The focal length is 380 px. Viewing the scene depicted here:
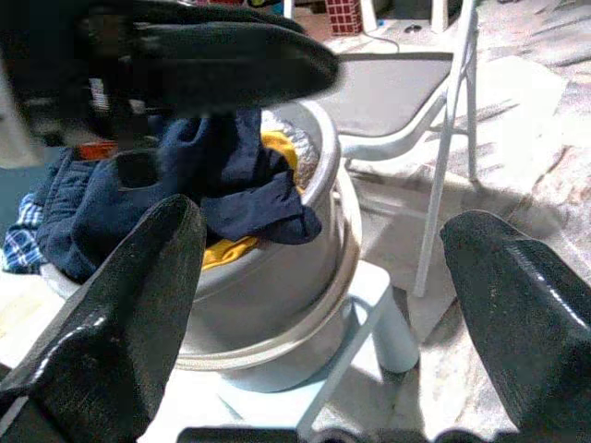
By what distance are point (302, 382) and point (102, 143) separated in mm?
476

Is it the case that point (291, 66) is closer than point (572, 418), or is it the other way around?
point (572, 418)

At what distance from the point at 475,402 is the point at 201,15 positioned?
78.0 centimetres

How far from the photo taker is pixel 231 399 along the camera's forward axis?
0.544 meters

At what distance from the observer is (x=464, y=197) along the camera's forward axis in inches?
39.33

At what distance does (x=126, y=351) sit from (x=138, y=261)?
1.6cm

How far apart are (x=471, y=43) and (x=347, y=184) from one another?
0.445m

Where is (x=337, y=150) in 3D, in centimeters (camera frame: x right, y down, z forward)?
(4.0, -6.3, 34.6)

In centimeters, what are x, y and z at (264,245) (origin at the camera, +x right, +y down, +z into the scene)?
(-2.2, 2.0, 27.4)

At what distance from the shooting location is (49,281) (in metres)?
0.333

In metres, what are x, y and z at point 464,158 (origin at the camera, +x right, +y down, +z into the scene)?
(0.498, -0.179, 1.097)

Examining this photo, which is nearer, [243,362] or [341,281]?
[243,362]

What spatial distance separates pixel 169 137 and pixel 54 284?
185 millimetres

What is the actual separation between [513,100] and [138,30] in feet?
4.551

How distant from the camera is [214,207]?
0.850 ft

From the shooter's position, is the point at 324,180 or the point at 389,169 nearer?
the point at 324,180

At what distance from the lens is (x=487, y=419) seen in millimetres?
659

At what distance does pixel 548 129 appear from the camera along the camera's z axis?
108.0cm

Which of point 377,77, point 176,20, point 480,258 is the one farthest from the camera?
point 377,77

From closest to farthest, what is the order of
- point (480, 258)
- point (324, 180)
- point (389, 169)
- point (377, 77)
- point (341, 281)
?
point (480, 258)
point (324, 180)
point (341, 281)
point (377, 77)
point (389, 169)

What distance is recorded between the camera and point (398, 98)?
0.685m

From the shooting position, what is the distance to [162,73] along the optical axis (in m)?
0.105

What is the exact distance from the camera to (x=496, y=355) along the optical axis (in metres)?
0.080
